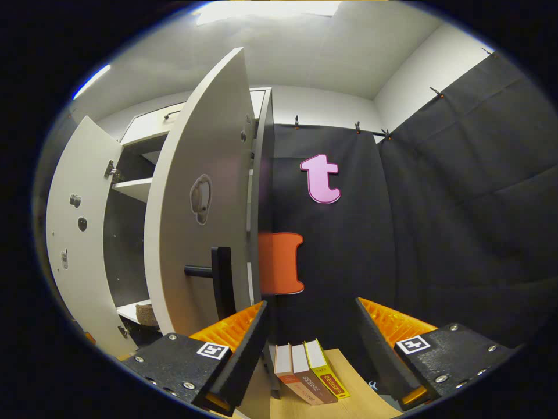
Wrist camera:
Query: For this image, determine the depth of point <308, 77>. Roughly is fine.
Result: 164 cm
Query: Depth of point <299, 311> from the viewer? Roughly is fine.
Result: 71 cm
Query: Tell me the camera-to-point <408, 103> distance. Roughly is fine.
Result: 114 cm
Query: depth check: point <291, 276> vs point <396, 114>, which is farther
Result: point <396, 114>
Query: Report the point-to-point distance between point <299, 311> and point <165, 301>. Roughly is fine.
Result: 77 cm
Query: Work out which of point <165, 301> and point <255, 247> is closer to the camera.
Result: point <165, 301>
